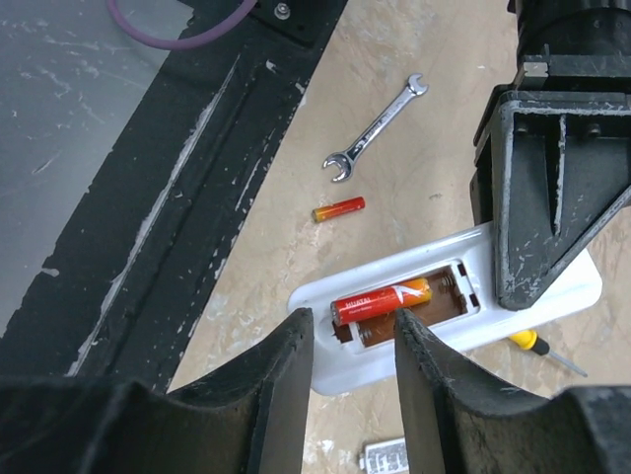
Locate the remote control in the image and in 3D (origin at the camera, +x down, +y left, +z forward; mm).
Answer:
(570, 286), at (21, -105, 166)

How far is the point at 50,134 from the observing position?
32.9 cm

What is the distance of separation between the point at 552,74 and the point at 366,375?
143 millimetres

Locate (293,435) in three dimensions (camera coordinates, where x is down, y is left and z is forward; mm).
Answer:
(40, 4, 86)

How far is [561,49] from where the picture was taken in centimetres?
18.4

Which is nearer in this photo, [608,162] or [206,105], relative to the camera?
[608,162]

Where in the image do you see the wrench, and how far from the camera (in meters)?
(373,128), 0.372 meters

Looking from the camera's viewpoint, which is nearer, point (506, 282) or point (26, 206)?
point (506, 282)

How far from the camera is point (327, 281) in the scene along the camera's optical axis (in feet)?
0.607

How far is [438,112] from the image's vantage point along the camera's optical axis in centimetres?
38.9

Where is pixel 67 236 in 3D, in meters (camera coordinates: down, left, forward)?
(0.000, 0.173, 0.318)

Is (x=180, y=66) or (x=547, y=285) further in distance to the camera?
(x=180, y=66)

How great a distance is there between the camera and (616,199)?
0.158m

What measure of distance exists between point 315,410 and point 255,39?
1.008 ft

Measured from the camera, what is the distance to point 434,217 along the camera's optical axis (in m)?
0.370

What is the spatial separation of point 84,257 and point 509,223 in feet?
0.933

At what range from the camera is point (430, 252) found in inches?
7.11

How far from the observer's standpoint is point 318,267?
344 mm

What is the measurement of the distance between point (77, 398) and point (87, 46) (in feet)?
1.250

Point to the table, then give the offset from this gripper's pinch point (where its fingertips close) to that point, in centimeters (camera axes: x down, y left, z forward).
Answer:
(407, 49), offset (-20.4, -7.3, 24.9)
